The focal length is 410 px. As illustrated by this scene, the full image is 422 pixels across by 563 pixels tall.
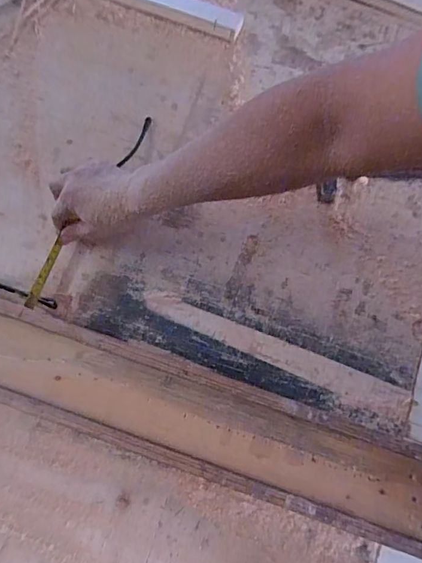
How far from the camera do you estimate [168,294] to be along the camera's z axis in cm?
55.9

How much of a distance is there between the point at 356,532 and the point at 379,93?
0.439m

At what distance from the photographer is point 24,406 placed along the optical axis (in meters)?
0.470

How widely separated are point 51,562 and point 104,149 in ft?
1.857

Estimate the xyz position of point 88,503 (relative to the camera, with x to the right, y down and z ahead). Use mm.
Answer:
(-154, 281, 472)

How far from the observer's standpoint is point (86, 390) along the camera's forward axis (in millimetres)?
496

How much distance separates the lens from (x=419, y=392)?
52.9 centimetres

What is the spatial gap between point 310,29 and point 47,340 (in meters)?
0.611

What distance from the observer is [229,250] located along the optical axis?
0.582 meters

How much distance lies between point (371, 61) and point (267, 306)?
0.301 meters

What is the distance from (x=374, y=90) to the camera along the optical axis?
336mm

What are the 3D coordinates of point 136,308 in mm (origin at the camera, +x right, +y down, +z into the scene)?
(-104, 40, 553)

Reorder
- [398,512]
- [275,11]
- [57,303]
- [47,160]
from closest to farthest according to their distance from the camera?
1. [398,512]
2. [57,303]
3. [47,160]
4. [275,11]

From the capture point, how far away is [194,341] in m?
0.541

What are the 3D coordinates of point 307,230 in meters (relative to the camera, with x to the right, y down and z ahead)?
(0.133, -0.067, 0.597)

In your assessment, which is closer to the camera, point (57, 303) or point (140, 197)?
point (140, 197)

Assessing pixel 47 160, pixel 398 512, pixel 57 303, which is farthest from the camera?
pixel 47 160

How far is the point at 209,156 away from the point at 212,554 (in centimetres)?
45.3

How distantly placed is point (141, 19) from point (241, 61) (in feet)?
0.564

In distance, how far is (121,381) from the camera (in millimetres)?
500

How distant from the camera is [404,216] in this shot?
605mm

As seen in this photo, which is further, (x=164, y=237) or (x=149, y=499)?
(x=164, y=237)

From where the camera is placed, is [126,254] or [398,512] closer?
[398,512]
